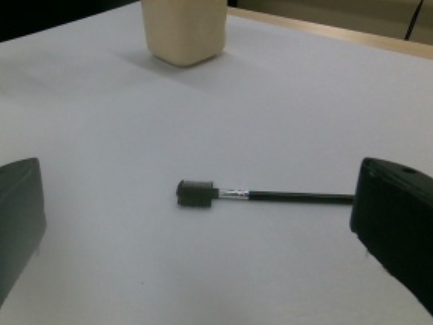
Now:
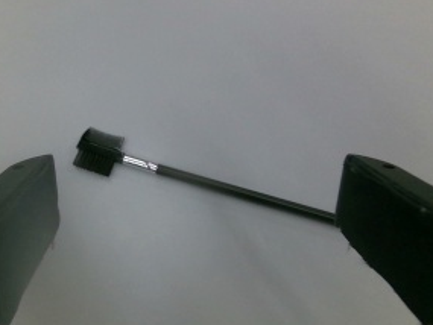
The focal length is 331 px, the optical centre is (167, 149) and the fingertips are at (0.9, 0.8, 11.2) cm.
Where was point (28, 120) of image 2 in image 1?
[129, 185]
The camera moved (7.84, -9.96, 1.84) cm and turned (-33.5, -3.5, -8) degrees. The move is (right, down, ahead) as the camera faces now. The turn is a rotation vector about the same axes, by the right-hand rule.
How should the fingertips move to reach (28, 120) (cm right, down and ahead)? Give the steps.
In image 1: (129, 185)
Lens distortion: small
Corrected for the turn = (129, 185) rotated by (33.5, 3.5, 8) degrees = (156, -26)
Parallax in y = -26 - 120 = -146 px
Pixels from centre = -26 - 149 = -175 px
Depth = (focal length * move down - pixels from centre * move ahead) / parallax = (331 * (-9.96) - (-175) * 1.84) / (-146) = (-3296.76 - (-322)) / (-146) = -2974.76 / (-146) = 20.4 cm
Right of the camera = (x - centre x) * depth / focal length = (28 - 167) * 20.4 / 331 = -8.6 cm
Down from the camera = (y - centre y) * depth / focal length = (120 - 149) * 20.4 / 331 = -1.8 cm
Offset = (right, down, depth) - fingertips = (-8.6, -1.8, 20.4) - (0.9, 0.8, 11.2) = (-9.5, -2.6, 9.2) cm
Would the fingertips close on that exact spot? no
